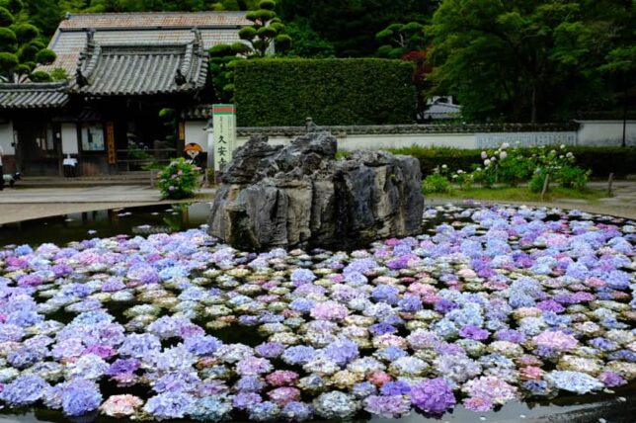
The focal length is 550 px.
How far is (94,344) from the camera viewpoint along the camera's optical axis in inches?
220

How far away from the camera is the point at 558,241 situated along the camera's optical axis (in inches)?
391

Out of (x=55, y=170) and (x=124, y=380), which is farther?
(x=55, y=170)

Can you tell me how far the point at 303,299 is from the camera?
6836mm

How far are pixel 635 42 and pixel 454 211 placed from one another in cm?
1167

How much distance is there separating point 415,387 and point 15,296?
550cm

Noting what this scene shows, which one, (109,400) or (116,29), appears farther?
(116,29)

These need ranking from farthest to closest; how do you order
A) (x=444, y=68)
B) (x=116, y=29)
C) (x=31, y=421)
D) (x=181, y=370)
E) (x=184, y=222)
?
(x=116, y=29)
(x=444, y=68)
(x=184, y=222)
(x=181, y=370)
(x=31, y=421)

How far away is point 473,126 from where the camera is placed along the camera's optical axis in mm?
24391

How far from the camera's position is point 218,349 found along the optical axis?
546 centimetres

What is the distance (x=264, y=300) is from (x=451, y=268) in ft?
10.3

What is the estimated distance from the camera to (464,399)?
14.6 feet

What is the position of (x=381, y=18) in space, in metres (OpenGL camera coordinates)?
(4.78, 14.49, -41.16)

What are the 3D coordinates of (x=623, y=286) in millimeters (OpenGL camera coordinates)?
(4179, -1019, -7500)

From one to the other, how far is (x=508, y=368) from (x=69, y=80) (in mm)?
25263

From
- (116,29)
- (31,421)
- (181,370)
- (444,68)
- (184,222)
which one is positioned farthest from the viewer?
(116,29)

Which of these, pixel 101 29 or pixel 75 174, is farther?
pixel 101 29

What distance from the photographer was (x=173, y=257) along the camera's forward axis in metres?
9.35

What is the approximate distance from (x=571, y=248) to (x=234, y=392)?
7112 mm

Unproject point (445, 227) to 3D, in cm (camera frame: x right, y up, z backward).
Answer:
(268, -34, -1150)

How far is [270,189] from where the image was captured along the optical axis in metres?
9.96

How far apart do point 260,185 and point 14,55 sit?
897 inches

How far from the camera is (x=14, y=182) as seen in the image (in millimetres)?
24703
